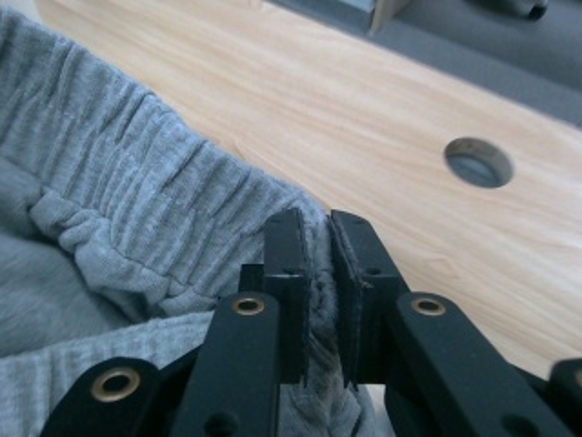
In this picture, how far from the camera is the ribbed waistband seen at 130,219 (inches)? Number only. 6.2
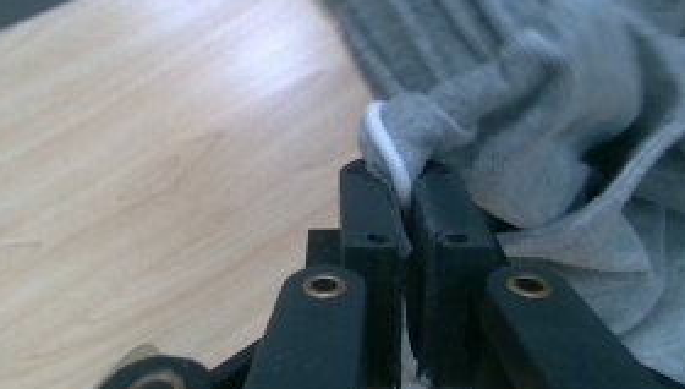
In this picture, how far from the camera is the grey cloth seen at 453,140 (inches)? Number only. 4.3
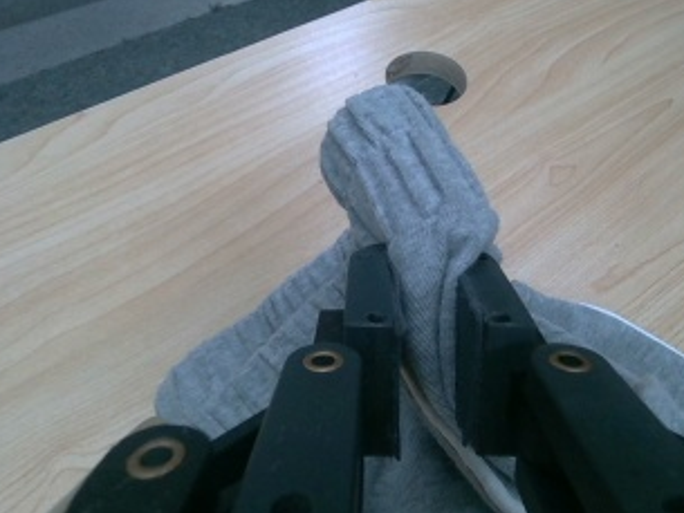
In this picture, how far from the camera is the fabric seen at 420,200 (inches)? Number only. 4.8
